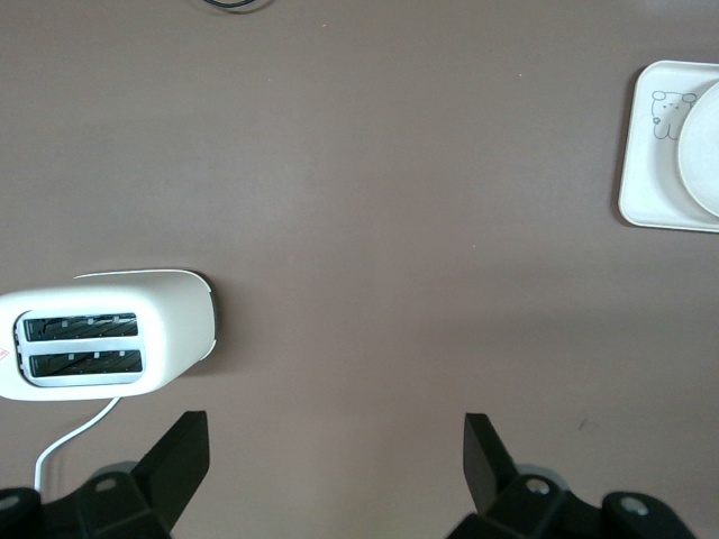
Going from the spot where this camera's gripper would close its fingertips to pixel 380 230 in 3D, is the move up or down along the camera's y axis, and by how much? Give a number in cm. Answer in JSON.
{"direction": "up", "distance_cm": 12.4}

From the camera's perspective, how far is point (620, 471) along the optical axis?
65.0 cm

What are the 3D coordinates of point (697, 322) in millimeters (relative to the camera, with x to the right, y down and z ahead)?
(486, 71, 627)

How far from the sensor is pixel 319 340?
2.098 feet

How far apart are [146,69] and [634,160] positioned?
2.279 feet

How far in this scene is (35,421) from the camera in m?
0.657

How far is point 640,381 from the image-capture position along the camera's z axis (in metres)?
0.637

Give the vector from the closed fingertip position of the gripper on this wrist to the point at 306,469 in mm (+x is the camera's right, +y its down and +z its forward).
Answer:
(-76, 235, 494)

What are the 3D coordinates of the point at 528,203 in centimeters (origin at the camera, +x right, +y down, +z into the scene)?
(23.5, -10.0, 61.6)

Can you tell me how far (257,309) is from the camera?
637mm

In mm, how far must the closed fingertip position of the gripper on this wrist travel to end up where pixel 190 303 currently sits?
450

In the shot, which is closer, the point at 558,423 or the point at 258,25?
the point at 258,25

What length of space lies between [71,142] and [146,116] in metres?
0.116

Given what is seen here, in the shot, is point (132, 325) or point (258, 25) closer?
point (132, 325)

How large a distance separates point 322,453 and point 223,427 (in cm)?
15.6

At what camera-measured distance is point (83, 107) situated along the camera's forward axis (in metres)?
0.613

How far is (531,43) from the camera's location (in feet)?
1.955

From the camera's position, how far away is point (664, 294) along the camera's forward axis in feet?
2.049

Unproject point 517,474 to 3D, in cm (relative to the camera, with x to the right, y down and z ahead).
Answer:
(4.1, 5.4, 11.6)

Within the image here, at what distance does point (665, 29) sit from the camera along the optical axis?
1.940 feet

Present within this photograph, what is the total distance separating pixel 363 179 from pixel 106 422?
0.534m

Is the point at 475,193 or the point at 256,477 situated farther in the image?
the point at 256,477

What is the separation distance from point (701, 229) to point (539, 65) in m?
0.326

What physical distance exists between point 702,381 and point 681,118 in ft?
1.246

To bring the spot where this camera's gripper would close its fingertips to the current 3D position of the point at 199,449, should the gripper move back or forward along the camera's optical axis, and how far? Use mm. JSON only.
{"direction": "back", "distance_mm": 19}
